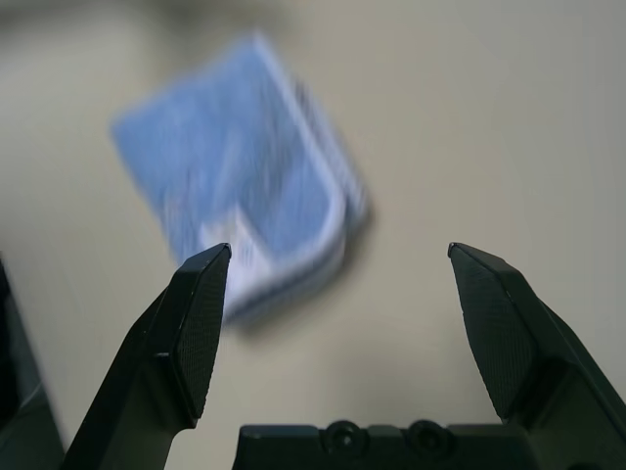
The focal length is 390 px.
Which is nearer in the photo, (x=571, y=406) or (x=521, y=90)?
(x=571, y=406)

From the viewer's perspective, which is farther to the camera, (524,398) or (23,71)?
(23,71)

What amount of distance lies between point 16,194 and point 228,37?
0.205 m

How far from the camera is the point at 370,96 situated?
0.282 metres

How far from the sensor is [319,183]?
0.261 metres

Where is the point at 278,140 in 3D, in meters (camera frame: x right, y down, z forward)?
(-0.021, -0.066, 0.273)

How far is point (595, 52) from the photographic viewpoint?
0.269 m

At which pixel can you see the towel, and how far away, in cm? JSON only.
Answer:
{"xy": [239, 210], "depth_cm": 25.6}

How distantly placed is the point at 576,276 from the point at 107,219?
316 mm

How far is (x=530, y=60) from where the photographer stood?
273 millimetres

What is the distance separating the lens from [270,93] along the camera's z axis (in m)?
0.285

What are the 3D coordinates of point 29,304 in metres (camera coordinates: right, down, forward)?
(-0.189, 0.047, 0.259)

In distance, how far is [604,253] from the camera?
23.5cm

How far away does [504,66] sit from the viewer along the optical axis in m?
0.275

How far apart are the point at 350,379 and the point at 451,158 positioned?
0.526 feet

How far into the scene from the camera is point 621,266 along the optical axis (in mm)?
232

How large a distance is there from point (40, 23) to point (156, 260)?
0.261 m
